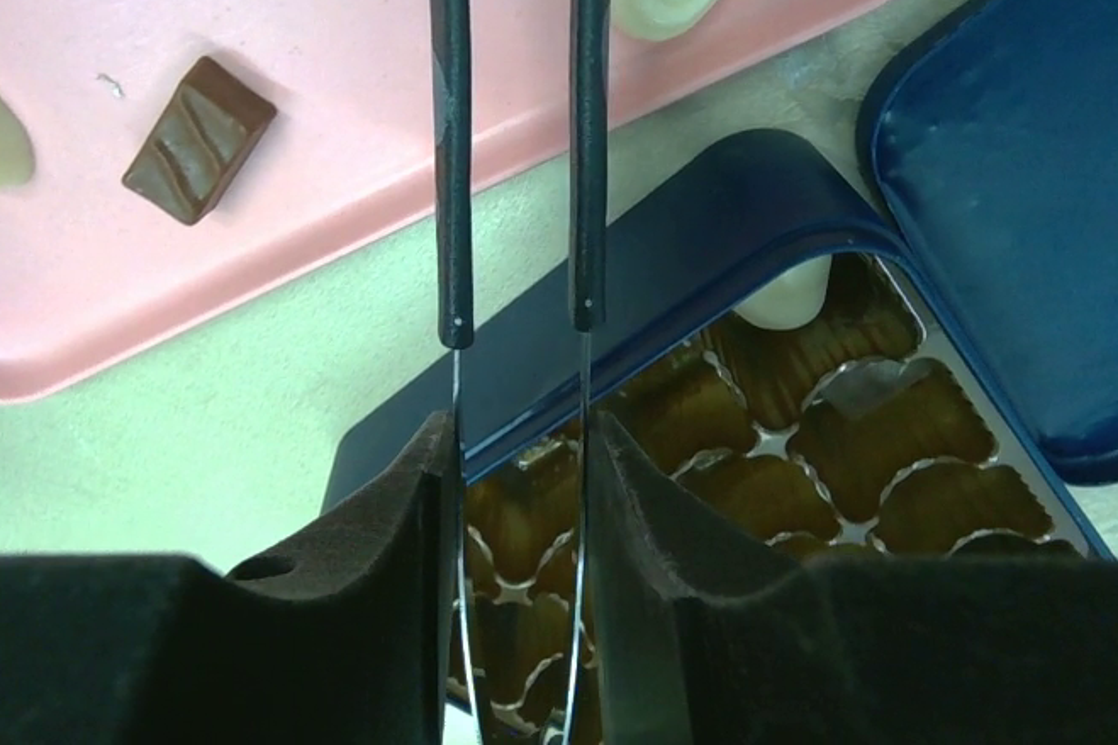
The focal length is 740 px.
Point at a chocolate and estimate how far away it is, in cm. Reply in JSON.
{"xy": [214, 117], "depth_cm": 16.7}
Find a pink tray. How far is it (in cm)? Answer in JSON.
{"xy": [0, 291], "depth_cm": 20.8}
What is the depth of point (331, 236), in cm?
19.3
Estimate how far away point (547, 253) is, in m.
0.21
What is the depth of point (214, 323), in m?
0.22
